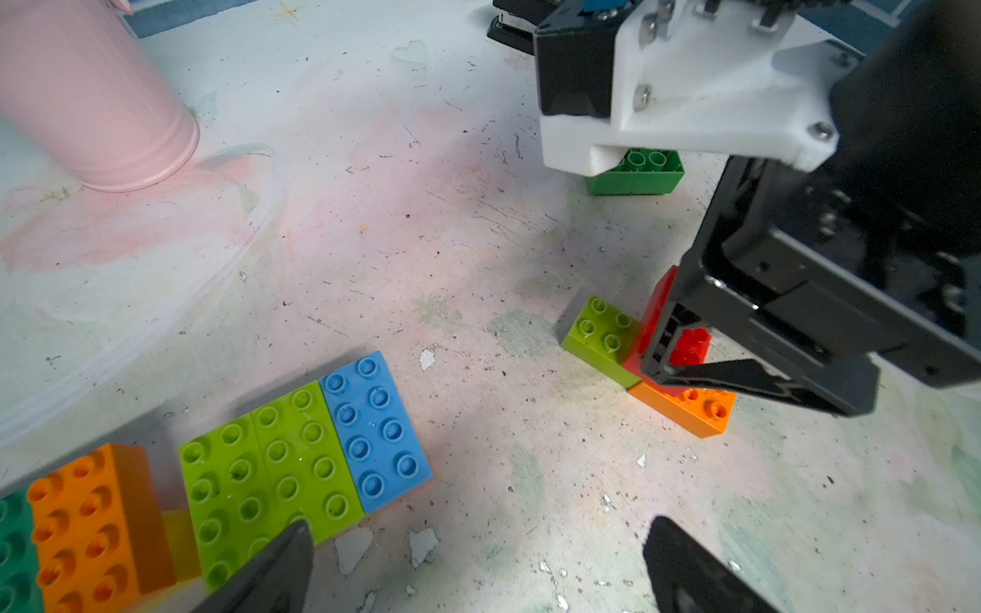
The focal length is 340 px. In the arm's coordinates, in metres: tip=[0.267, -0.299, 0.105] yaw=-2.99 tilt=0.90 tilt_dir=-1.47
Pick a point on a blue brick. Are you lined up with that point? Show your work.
Blue brick: at (379, 443)
Spot straight below the gripper: (468, 510)
Gap right in the picture ~ -0.042 m
Gap up in the picture ~ 0.027 m
Picture right, in the arm's axes = (cos(yaw), sin(yaw)) = (cos(-2.99), sin(-2.99)) = (-0.989, -0.151)
Picture up, in the arm's axes = (-sin(yaw), cos(yaw)) = (0.151, -0.989)
Move = gap right * picture right + gap up * picture up = -0.042 * (-0.989, -0.151) + 0.027 * (0.151, -0.989) = (0.046, -0.020) m
Target = tip + move = (0.267, -0.299) + (0.046, -0.020) = (0.313, -0.319) m
Length of the move = sqrt(0.046**2 + (-0.020)**2) = 0.050 m
Lined up (within 0.02 m)? 0.050 >= 0.02, so no
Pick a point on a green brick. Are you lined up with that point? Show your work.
Green brick: at (601, 335)
Spot straight below the gripper: (468, 510)
Gap right in the picture ~ 0.075 m
Gap up in the picture ~ 0.085 m
Picture right, in the arm's axes = (cos(yaw), sin(yaw)) = (cos(-2.99), sin(-2.99)) = (-0.989, -0.151)
Picture up, in the arm's axes = (-sin(yaw), cos(yaw)) = (0.151, -0.989)
Move = gap right * picture right + gap up * picture up = 0.075 * (-0.989, -0.151) + 0.085 * (0.151, -0.989) = (-0.061, -0.095) m
Target = tip + move = (0.267, -0.299) + (-0.061, -0.095) = (0.206, -0.394) m
Length of the move = sqrt((-0.061)**2 + (-0.095)**2) = 0.113 m
Lined up (within 0.02 m)? 0.113 >= 0.02, so no
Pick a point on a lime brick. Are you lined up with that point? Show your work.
Lime brick: at (236, 520)
Spot straight below the gripper: (468, 510)
Gap right in the picture ~ -0.098 m
Gap up in the picture ~ -0.002 m
Picture right, in the arm's axes = (cos(yaw), sin(yaw)) = (cos(-2.99), sin(-2.99)) = (-0.989, -0.151)
Picture up, in the arm's axes = (-sin(yaw), cos(yaw)) = (0.151, -0.989)
Move = gap right * picture right + gap up * picture up = -0.098 * (-0.989, -0.151) + (-0.002) * (0.151, -0.989) = (0.097, 0.017) m
Target = tip + move = (0.267, -0.299) + (0.097, 0.017) = (0.364, -0.282) m
Length of the move = sqrt(0.097**2 + 0.017**2) = 0.098 m
Lined up (within 0.02 m)? 0.098 >= 0.02, so no
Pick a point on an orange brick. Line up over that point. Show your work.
Orange brick: at (100, 537)
Spot straight below the gripper: (468, 510)
Gap right in the picture ~ -0.150 m
Gap up in the picture ~ -0.008 m
Picture right, in the arm's axes = (cos(yaw), sin(yaw)) = (cos(-2.99), sin(-2.99)) = (-0.989, -0.151)
Picture up, in the arm's axes = (-sin(yaw), cos(yaw)) = (0.151, -0.989)
Move = gap right * picture right + gap up * picture up = -0.150 * (-0.989, -0.151) + (-0.008) * (0.151, -0.989) = (0.147, 0.031) m
Target = tip + move = (0.267, -0.299) + (0.147, 0.031) = (0.414, -0.268) m
Length of the move = sqrt(0.147**2 + 0.031**2) = 0.150 m
Lined up before moving (within 0.02 m)? 0.150 >= 0.02, so no
